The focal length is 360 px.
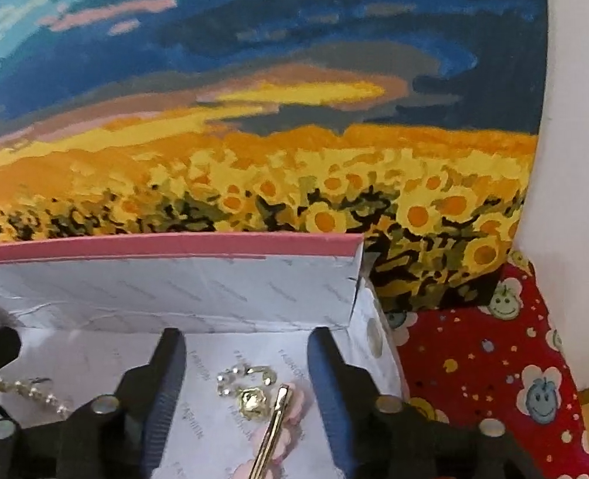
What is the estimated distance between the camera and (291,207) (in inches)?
6.88

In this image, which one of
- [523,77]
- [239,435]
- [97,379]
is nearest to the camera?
[523,77]

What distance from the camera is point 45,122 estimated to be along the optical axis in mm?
143

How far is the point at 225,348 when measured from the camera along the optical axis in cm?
20.2

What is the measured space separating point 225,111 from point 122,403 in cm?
12.0

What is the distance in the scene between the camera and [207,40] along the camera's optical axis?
5.00 inches

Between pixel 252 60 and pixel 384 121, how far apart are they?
0.062 m

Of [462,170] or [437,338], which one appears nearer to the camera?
[462,170]

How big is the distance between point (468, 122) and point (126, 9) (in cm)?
15.7

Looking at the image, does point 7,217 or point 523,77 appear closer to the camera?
point 523,77

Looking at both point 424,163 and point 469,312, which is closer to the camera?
point 424,163

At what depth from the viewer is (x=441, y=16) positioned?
0.119 meters

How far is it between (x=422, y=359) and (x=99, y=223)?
0.200 meters

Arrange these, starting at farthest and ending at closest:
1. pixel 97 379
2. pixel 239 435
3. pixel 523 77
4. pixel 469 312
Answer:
pixel 469 312, pixel 97 379, pixel 239 435, pixel 523 77

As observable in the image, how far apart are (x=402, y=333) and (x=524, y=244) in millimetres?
139

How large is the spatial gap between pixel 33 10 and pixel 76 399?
0.218 metres

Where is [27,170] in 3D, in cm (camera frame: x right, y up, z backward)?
(-14.8, 4.0, -15.9)

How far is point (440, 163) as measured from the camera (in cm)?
15.9

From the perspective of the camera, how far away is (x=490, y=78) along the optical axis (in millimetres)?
133

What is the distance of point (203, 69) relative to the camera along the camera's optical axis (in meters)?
0.134

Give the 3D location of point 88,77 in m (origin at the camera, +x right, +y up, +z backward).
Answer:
(-0.091, 0.075, -0.132)

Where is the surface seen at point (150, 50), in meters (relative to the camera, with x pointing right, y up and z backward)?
(-0.058, 0.081, -0.128)

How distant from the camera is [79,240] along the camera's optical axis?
149 mm
